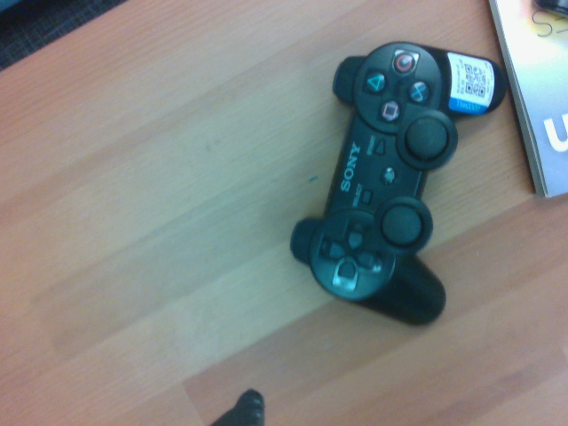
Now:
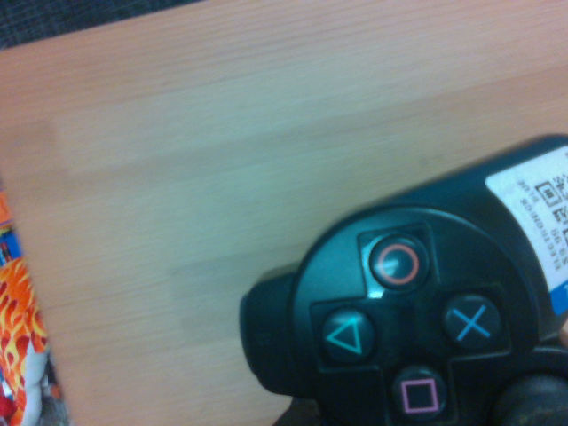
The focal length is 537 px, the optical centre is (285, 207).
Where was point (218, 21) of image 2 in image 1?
out of view
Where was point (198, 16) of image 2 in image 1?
out of view
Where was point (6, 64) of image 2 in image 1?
out of view
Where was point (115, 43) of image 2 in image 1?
out of view
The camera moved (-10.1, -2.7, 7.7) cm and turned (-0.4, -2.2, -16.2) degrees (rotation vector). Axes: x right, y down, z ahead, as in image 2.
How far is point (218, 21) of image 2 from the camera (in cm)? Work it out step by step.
Match in image 1: out of view, so can't triangulate
Depth ≈ 24.6 cm
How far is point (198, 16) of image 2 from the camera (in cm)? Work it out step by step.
Match in image 1: out of view, so can't triangulate
Depth ≈ 24.7 cm
